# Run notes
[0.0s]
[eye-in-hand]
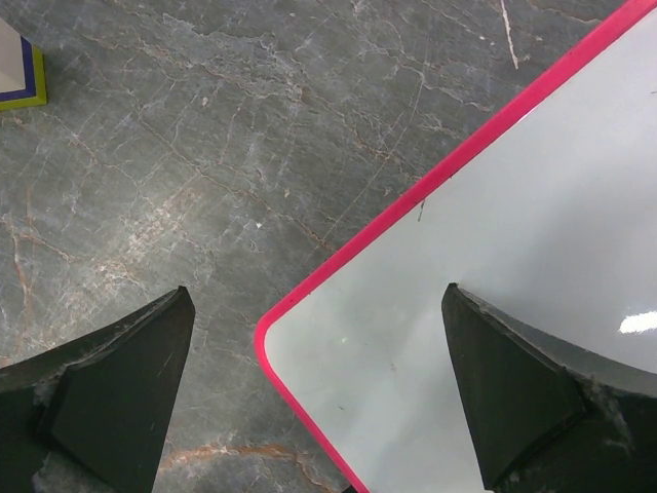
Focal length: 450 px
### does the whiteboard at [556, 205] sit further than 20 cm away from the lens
no

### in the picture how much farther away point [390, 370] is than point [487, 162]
4.8 cm

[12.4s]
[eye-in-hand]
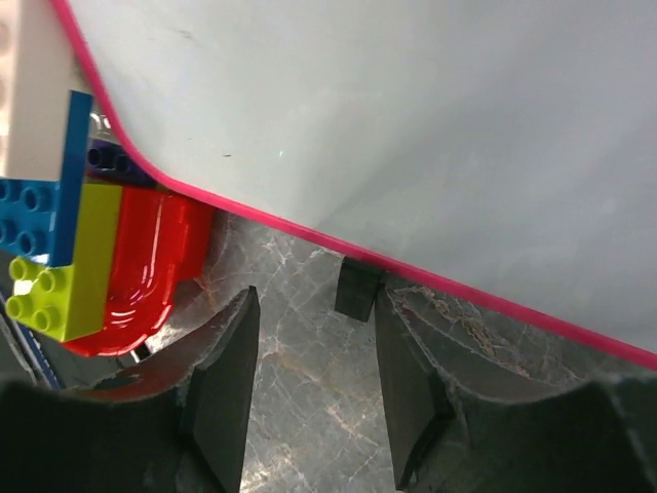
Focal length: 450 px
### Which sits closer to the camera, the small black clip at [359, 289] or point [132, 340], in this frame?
the small black clip at [359, 289]

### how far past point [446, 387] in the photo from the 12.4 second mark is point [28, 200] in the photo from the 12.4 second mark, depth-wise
8.7 cm

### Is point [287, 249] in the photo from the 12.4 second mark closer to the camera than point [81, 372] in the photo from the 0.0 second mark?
no

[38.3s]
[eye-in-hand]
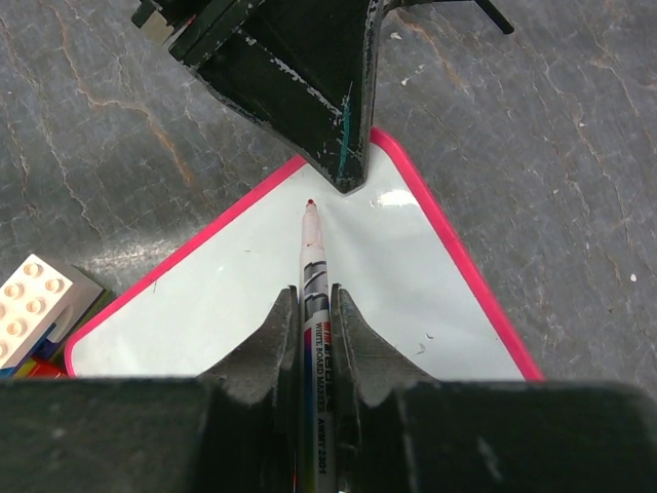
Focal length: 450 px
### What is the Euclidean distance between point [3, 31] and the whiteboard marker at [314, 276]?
38.8 cm

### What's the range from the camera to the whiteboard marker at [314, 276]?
15.2 cm

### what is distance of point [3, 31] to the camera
36.2 cm

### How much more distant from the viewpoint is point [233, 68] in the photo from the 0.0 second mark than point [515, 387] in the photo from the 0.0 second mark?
16.7 cm

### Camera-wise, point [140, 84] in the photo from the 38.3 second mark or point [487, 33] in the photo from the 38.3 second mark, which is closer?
point [140, 84] in the photo from the 38.3 second mark

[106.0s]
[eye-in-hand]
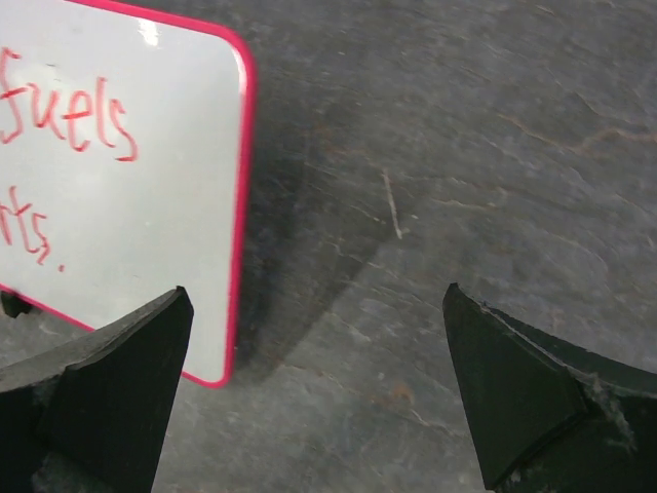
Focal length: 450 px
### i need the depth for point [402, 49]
45.0 cm

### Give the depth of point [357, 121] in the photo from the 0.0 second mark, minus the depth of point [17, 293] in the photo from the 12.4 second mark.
7.9 cm

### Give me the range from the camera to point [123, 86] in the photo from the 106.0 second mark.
27.5 cm

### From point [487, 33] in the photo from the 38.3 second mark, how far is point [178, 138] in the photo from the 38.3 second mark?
31.7 cm

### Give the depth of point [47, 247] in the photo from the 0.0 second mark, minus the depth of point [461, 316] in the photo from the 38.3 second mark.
6.5 cm

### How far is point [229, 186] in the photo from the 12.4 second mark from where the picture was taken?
16.1 cm

